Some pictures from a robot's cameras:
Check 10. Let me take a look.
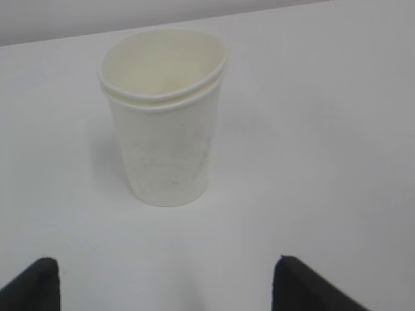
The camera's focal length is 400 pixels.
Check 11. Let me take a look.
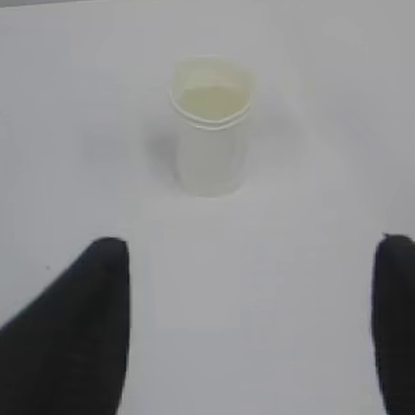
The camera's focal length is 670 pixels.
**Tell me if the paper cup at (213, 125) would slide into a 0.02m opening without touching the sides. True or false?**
false

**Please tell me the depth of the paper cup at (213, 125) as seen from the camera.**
0.46m

